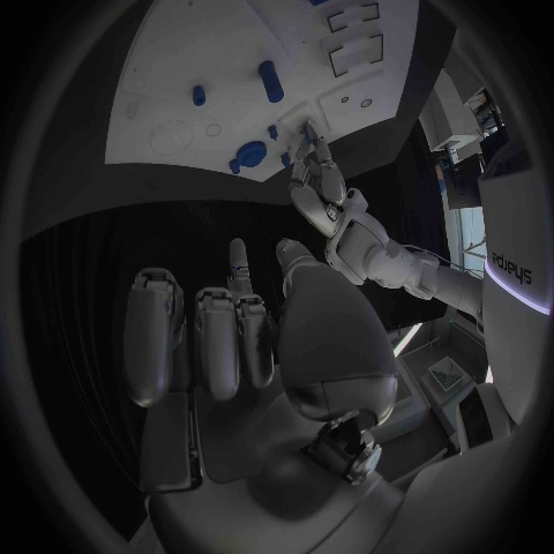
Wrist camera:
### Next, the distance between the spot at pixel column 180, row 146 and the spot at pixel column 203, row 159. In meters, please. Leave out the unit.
0.061

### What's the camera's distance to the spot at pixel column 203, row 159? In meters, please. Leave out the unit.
0.235

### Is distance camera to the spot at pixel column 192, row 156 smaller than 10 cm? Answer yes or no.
no

